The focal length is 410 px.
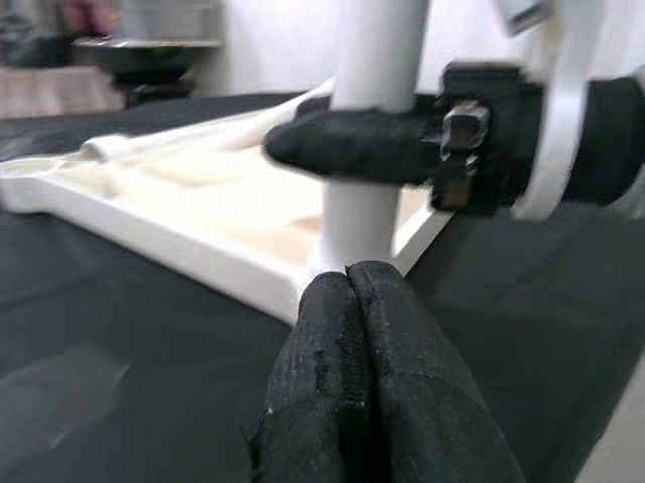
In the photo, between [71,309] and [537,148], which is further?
[71,309]

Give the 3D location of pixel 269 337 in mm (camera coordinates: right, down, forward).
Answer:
(-31, 54, 225)

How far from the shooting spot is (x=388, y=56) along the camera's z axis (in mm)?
155

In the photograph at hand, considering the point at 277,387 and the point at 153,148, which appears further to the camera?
the point at 153,148

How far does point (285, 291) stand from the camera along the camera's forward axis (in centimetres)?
21.6

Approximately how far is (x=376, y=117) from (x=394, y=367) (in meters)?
0.12

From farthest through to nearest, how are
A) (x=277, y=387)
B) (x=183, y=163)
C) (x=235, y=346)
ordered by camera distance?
(x=183, y=163), (x=235, y=346), (x=277, y=387)

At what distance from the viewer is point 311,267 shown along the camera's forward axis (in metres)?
0.21

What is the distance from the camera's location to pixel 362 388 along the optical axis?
0.06 metres

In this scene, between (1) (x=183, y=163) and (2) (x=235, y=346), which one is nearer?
(2) (x=235, y=346)

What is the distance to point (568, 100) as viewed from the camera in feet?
0.43

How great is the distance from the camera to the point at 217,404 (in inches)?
7.31

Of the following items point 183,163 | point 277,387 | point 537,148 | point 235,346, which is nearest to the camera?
point 277,387

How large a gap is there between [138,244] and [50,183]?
109 millimetres

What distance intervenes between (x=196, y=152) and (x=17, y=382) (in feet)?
0.92

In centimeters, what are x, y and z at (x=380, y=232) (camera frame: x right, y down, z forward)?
(2.5, -0.3, 18.9)

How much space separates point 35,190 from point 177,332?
0.695 feet

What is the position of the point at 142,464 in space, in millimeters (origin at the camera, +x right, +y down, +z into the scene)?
(-71, 87, 158)

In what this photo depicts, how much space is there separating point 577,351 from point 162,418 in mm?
224

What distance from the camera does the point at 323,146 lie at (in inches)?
6.57

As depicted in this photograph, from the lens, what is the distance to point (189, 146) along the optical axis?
1.422 feet

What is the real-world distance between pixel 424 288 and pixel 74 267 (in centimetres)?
24.0

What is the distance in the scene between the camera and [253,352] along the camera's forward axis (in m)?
0.22
